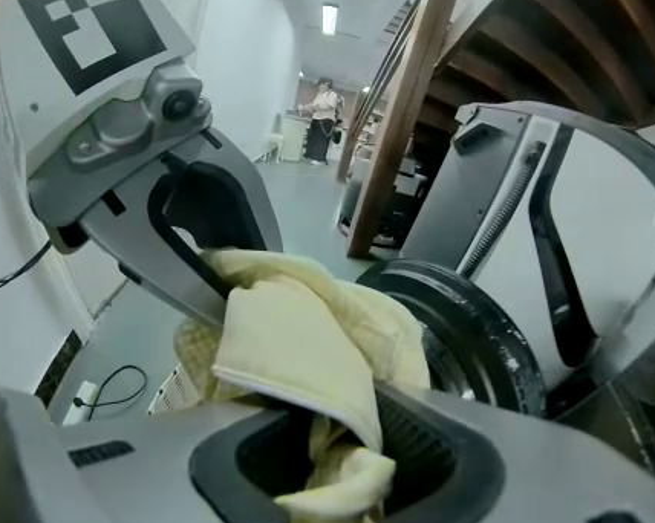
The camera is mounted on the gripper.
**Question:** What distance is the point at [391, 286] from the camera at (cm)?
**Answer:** 37.4 cm

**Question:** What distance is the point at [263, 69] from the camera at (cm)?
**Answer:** 235.4 cm

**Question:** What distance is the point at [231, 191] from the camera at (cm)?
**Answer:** 12.9 cm

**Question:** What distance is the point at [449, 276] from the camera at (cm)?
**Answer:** 29.9 cm

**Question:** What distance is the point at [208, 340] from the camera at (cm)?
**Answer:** 11.4 cm

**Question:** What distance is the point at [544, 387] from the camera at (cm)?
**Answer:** 18.2 cm

